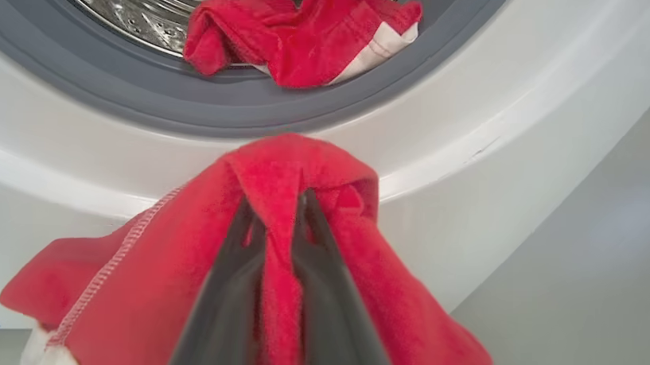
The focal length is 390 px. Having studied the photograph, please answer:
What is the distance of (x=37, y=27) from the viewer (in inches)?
6.89

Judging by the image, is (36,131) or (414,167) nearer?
(36,131)

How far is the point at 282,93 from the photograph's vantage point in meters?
0.246

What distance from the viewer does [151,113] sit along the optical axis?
0.229 meters

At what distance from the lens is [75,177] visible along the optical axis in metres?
0.249

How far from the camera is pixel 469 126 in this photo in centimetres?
27.6

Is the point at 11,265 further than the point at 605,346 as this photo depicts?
No

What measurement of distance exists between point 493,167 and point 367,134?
0.096 meters

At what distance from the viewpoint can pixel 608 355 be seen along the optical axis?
557 mm

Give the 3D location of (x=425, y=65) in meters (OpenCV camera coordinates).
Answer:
(0.060, -0.070, 0.234)

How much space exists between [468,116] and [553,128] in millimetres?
56

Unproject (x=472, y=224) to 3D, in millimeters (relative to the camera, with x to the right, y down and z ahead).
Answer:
(124, 34, 351)

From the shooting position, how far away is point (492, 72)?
0.251m

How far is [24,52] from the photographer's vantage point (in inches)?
7.06

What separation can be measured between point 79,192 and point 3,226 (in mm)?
65

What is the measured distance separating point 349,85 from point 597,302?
1.877 ft

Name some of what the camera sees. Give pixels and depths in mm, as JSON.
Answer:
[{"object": "washing machine", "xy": [7, 118], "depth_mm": 207}]

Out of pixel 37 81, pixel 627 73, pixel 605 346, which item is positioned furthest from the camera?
pixel 605 346
